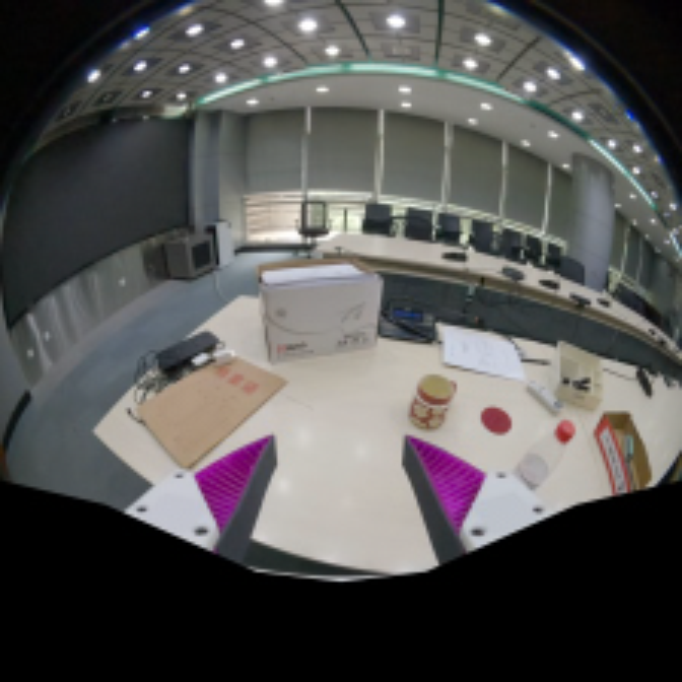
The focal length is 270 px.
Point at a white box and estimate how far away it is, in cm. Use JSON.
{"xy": [318, 312], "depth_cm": 67.8}
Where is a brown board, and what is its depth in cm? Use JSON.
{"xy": [208, 406], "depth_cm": 55.2}
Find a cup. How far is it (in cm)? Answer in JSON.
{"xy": [433, 397], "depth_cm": 50.0}
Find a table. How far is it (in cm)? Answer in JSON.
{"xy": [321, 427], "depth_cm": 53.9}
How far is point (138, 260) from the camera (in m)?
2.822
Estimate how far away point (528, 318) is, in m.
2.898
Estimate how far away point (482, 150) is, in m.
3.775
